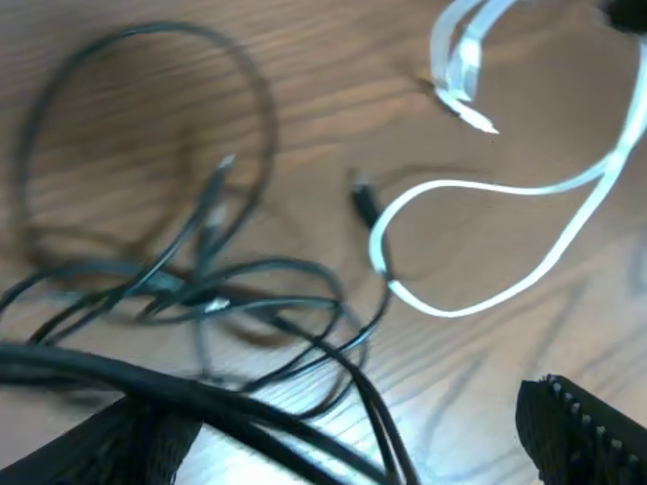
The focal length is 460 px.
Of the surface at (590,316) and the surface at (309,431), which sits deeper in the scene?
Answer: The surface at (590,316).
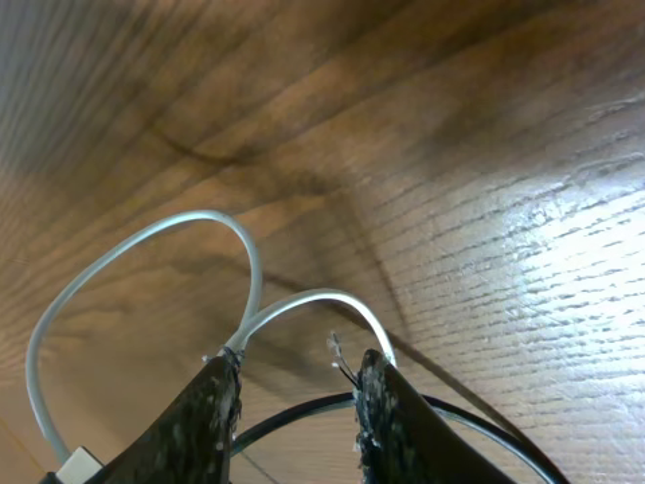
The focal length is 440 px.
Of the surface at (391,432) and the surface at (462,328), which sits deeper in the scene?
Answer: The surface at (462,328).
